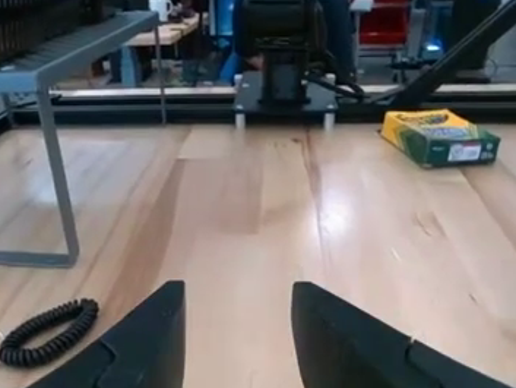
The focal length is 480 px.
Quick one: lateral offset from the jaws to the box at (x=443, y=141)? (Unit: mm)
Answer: 219 mm to the right
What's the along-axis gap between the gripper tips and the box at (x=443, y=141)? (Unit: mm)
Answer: 346 mm
